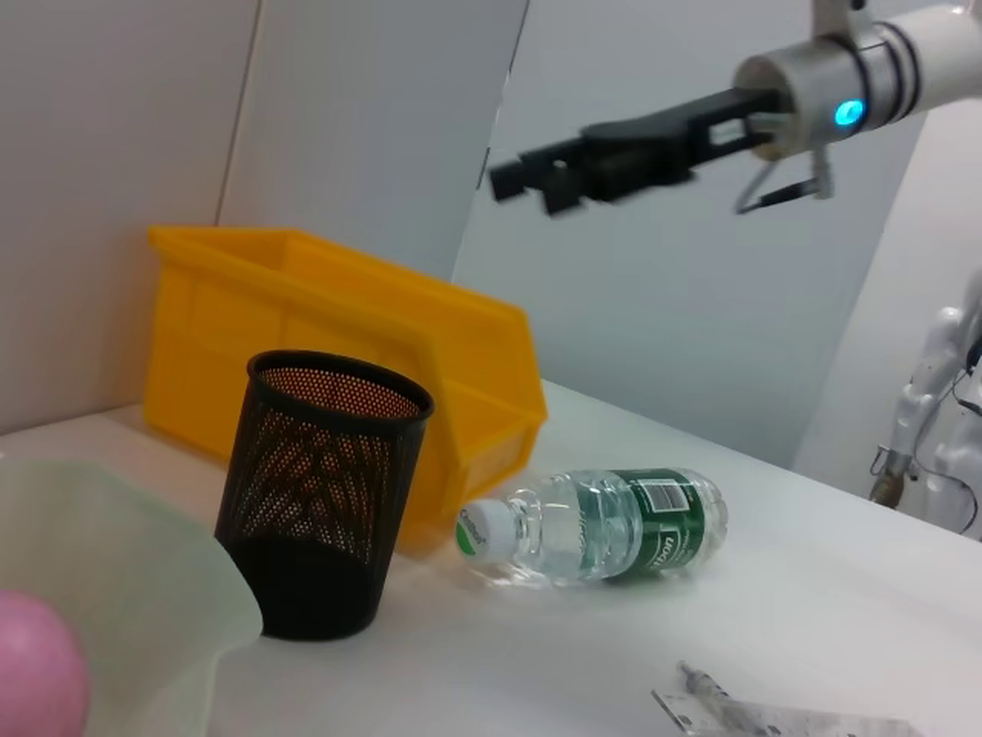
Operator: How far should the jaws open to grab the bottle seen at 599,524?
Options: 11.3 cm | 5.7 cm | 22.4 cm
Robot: 5.7 cm
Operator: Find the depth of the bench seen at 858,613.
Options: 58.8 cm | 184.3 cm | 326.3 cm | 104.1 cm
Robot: 58.8 cm
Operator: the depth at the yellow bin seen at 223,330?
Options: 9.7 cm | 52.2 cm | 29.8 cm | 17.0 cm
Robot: 52.2 cm
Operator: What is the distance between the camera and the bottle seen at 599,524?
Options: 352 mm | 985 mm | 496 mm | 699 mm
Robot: 496 mm
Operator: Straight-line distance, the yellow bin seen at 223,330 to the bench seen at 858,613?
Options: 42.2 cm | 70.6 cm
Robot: 42.2 cm
